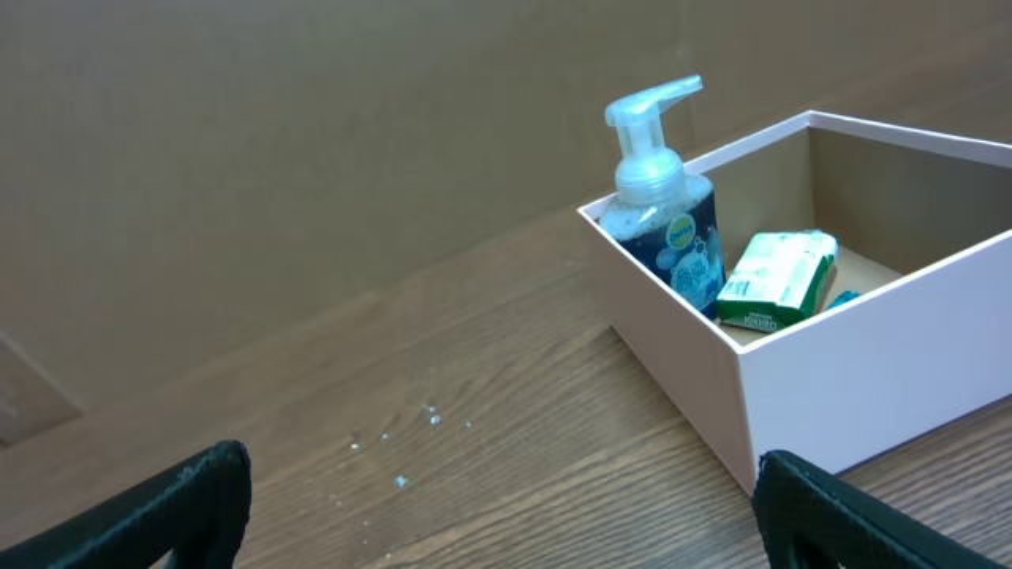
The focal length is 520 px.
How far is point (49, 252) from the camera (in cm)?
51.4
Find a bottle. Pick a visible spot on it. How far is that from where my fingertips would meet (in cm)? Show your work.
Where the fingertips would meet: pixel (503, 468), depth: about 9.5 cm
Bottle: pixel (658, 218), depth: about 31.7 cm
Forward = object depth - fingertip depth = 31.7 - 9.5 = 22.2 cm
Right of the fingertips: about 9.3 cm
Down from the fingertips: about -7.5 cm
Total distance = sqrt(forward^2 + right^2 + down^2) = sqrt(22.2^2 + 9.3^2 + (-7.5)^2) = 25.2 cm
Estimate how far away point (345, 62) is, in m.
0.505
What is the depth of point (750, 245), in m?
0.381
